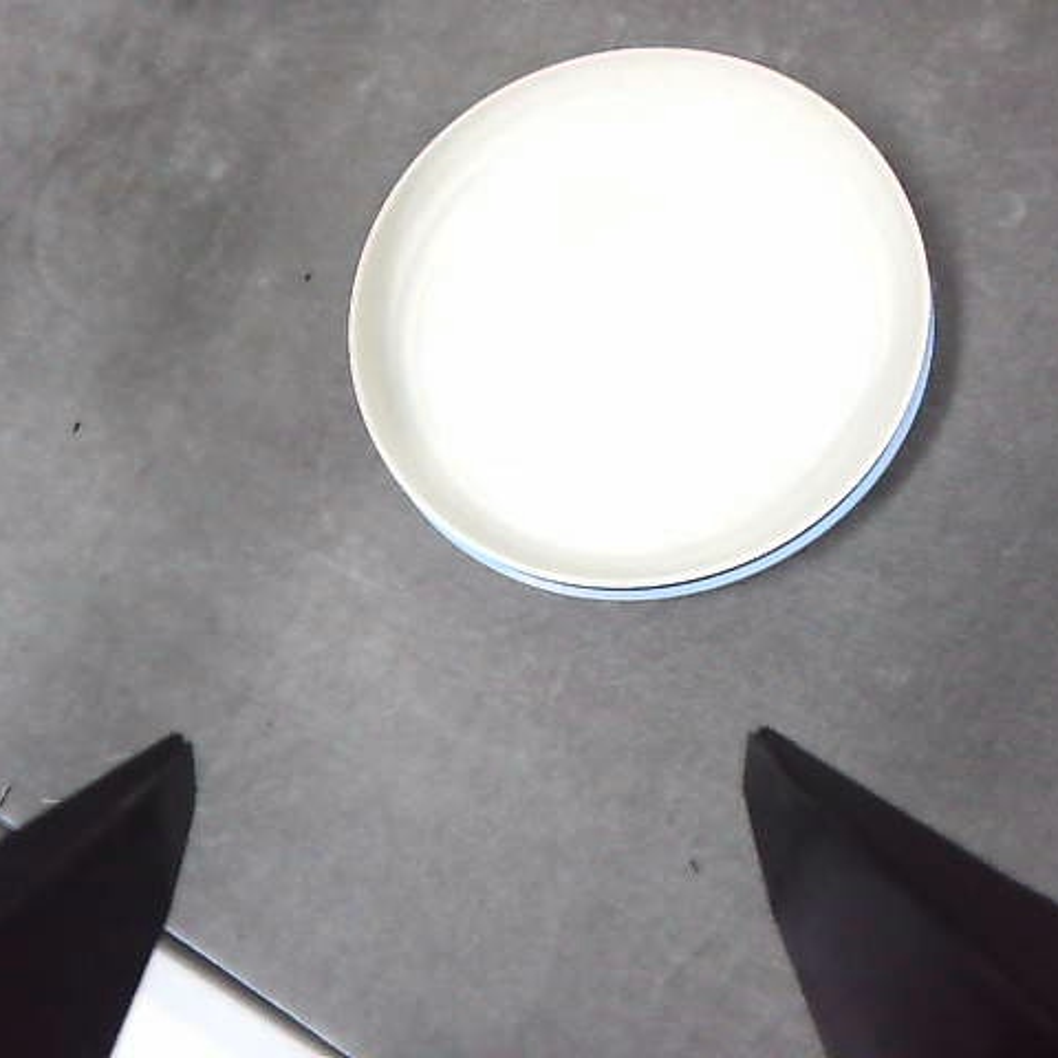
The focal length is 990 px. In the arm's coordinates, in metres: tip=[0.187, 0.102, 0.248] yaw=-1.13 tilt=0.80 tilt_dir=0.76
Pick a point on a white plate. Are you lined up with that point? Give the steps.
White plate: pixel (640, 309)
Where the gripper would land if lowered vertically: (679, 866)
Gap right in the image ≈ 0.000 m
Gap up in the image ≈ 0.204 m
Image right, in the arm's axes = (cos(yaw), sin(yaw)) = (cos(-1.13), sin(-1.13)) = (0.427, -0.904)
Image up, in the arm's axes = (-sin(yaw), cos(yaw)) = (0.904, 0.427)
Move = gap right · image right + gap up · image up = 0.000 · (0.427, -0.904) + 0.204 · (0.904, 0.427) = (0.184, 0.087) m
New position = tip + move = (0.187, 0.102) + (0.184, 0.087) = (0.371, 0.189) m
Length of the move = √(0.184² + 0.087²) = 0.204 m
Lined up (within 0.02 m)? 0.204 ≥ 0.02, so no
